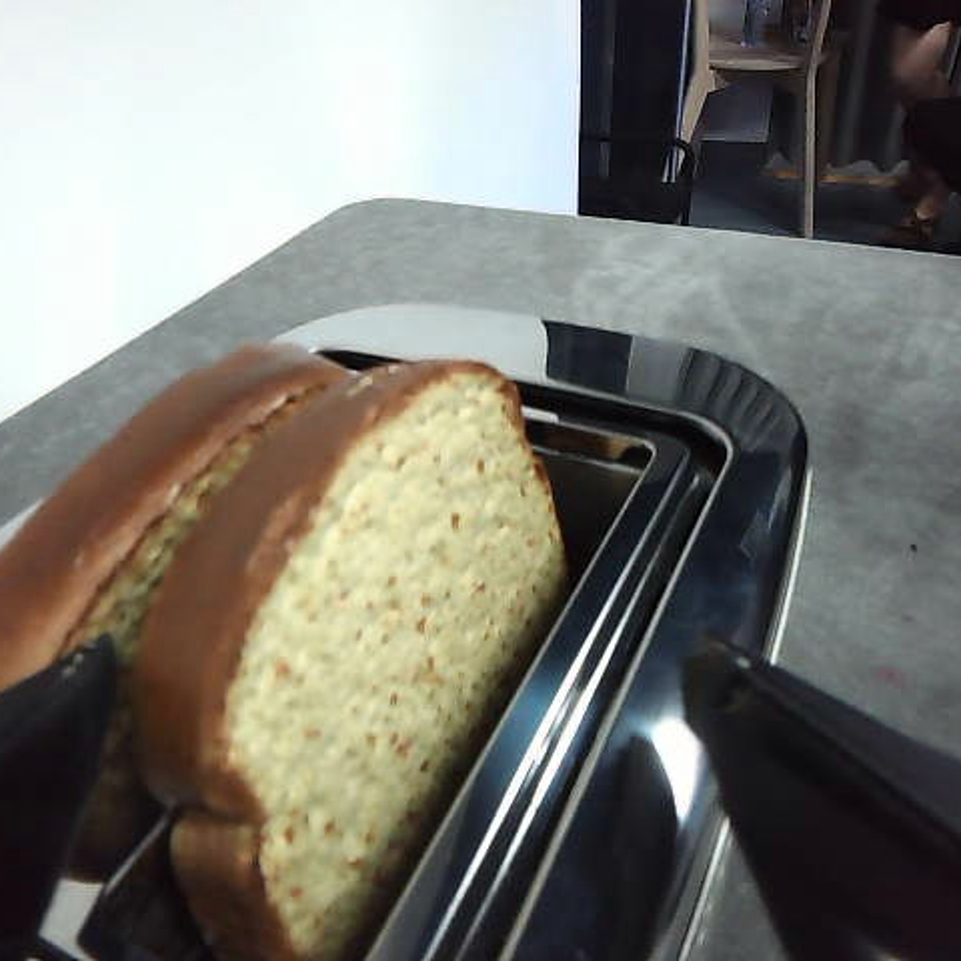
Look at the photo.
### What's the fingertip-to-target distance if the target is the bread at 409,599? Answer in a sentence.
The distance separating the bread at 409,599 from the fingertips is 0.024 m.

